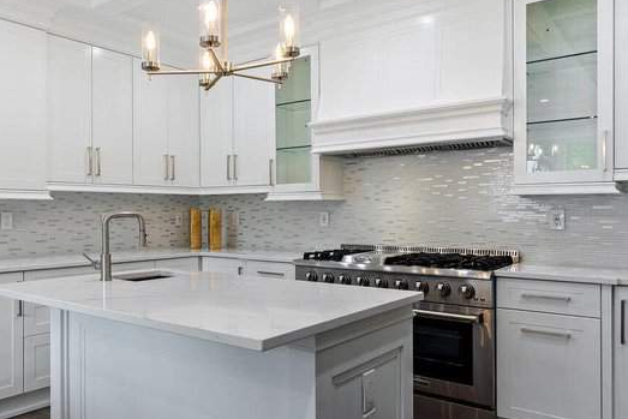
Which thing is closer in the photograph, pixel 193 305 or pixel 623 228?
pixel 193 305

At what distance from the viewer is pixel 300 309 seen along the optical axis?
1.75 metres

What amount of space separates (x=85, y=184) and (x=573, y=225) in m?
3.25

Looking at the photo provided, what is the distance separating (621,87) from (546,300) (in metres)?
1.18

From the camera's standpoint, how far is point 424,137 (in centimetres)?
355

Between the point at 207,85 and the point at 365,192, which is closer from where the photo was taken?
the point at 207,85

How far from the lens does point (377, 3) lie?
12.4 feet

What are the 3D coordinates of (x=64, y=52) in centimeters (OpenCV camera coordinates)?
(-181, -114, 375)

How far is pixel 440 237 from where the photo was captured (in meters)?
3.90

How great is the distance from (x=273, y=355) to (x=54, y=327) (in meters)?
1.23

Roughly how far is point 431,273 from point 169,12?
2572 millimetres

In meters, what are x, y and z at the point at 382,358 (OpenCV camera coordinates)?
(0.23, 0.53, 1.98)

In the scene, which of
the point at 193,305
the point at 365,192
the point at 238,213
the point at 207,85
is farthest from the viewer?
the point at 238,213

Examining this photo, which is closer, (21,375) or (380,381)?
(380,381)

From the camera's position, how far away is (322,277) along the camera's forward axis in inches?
143

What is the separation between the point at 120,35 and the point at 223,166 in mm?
1334

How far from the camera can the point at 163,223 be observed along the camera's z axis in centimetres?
497

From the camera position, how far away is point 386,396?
6.55 ft

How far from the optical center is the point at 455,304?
319 centimetres

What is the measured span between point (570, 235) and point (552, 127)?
2.15ft

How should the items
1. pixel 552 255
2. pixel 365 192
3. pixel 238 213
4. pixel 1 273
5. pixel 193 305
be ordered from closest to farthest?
pixel 193 305
pixel 1 273
pixel 552 255
pixel 365 192
pixel 238 213

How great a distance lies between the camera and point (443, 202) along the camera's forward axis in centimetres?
389

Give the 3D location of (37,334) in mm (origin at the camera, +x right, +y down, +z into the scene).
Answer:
(-1766, 799, 3229)
